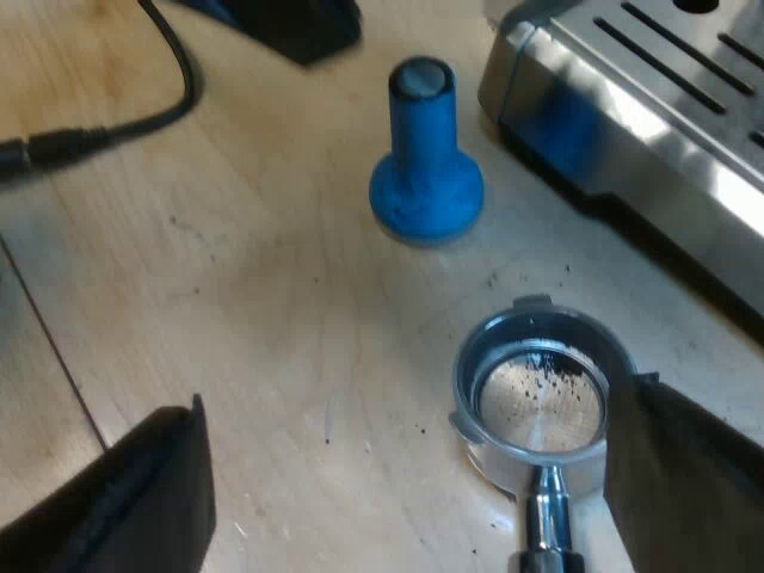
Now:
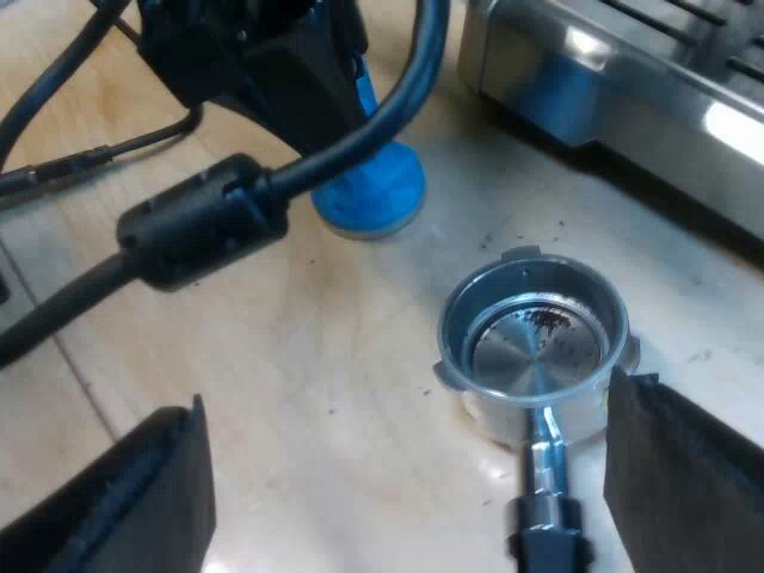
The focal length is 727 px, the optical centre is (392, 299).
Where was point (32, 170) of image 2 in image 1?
[26, 147]
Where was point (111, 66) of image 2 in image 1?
[116, 37]
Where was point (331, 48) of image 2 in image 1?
moved
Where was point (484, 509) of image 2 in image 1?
[471, 557]
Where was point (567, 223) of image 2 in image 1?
[573, 269]
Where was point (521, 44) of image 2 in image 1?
[548, 86]
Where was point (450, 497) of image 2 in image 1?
[440, 542]
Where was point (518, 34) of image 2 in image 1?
[547, 76]
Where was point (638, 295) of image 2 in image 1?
[636, 353]
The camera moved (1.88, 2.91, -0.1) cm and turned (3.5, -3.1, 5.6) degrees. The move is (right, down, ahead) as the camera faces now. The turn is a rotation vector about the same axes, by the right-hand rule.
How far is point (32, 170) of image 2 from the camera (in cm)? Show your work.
In image 1: (26, 147)
Lens distortion: small
With the camera's turn undone = (26, 147) rotated by (-3.5, 3.1, -5.6) degrees = (67, 229)
Parallax in y = 229 − 170 = 59 px
Pixels from centre = 229 − 299 = -70 px
Depth = (focal length × move down − pixels from centre × move ahead) / parallax = (727 × 2.91 − (-70) × (-0.1)) / 59 = (2115.57 − 7) / 59 = 2108.57 / 59 = 35.7 cm
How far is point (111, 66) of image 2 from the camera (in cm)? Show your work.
In image 1: (116, 37)
Lens distortion: small
With the camera's turn undone = (116, 37) rotated by (-3.5, 3.1, -5.6) degrees = (144, 116)
Parallax in y = 116 − 66 = 50 px
Pixels from centre = 116 − 299 = -183 px
Depth = (focal length × move down − pixels from centre × move ahead) / parallax = (727 × 2.91 − (-183) × (-0.1)) / 50 = (2115.57 − 18.3) / 50 = 2097.27 / 50 = 41.9 cm
